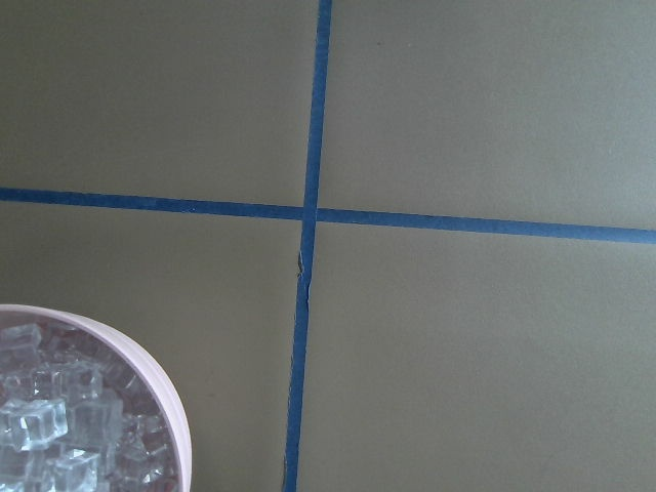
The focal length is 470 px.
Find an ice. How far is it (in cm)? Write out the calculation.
Position in the image: (31, 424)
Edges: (33, 401), (33, 449)
Apparent size = 449 − 401 = 48 px
Actual size ≈ 3.0 cm
Depth = focal length × actual size ÷ apparent size = 470 × 3.0 ÷ 48 = 29.4 cm
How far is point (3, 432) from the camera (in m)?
0.295
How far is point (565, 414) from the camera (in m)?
0.350
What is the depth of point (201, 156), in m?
0.359
